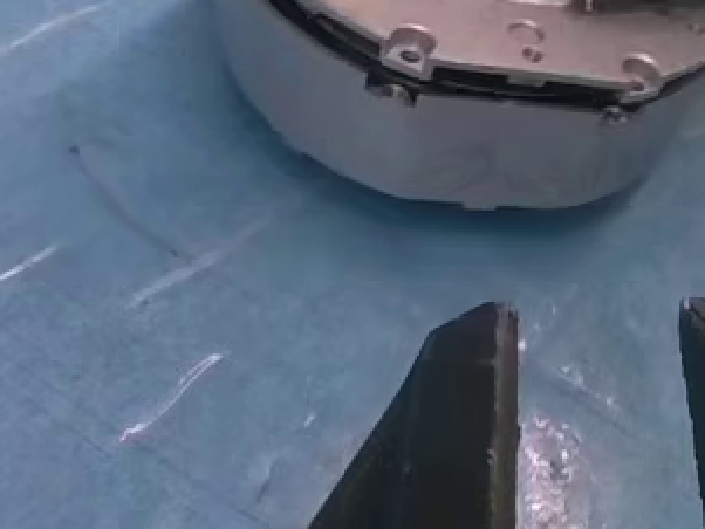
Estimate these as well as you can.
**Question:** Taking depth into account, what's the distance between the surface at <38, 429> and the motor housing at <427, 139>?
**Answer:** 69 millimetres

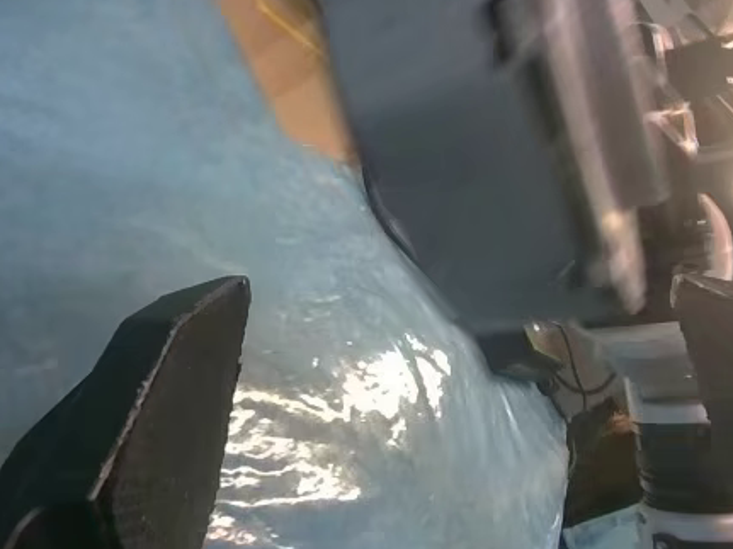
**Question:** Taking depth into account, what's the distance between the surface at <14, 111> and the surface at <174, 167>?
**Answer:** 83 millimetres

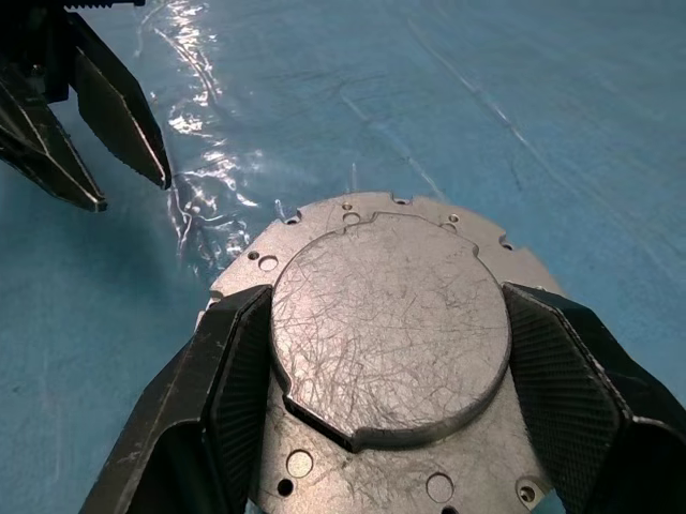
**Question:** Taking depth into account, what's the distance between the lid at <386, 322> and the surface at <79, 245>?
**Answer:** 154 millimetres

